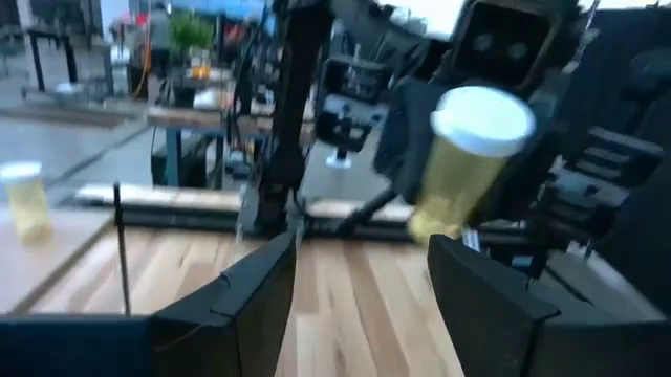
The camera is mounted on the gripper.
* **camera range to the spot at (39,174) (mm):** 291
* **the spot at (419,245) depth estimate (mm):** 683
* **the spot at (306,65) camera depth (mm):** 503
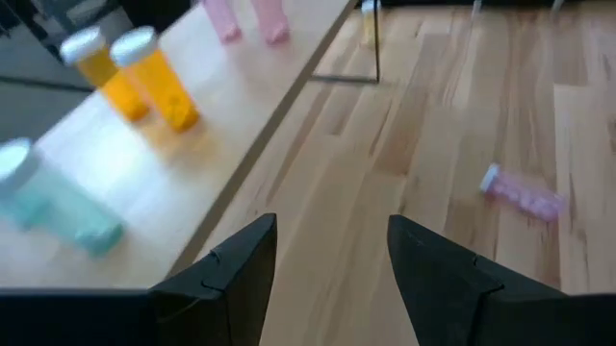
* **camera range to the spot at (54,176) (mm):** 141
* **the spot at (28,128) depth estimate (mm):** 2393
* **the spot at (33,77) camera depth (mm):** 3007
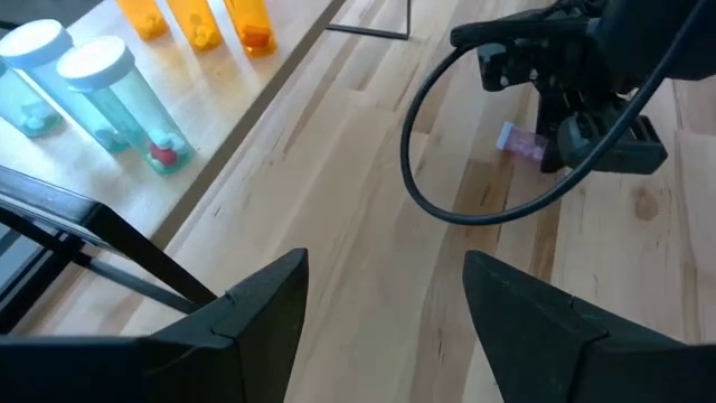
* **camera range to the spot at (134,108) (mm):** 158
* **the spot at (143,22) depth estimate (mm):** 251
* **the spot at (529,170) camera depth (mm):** 339
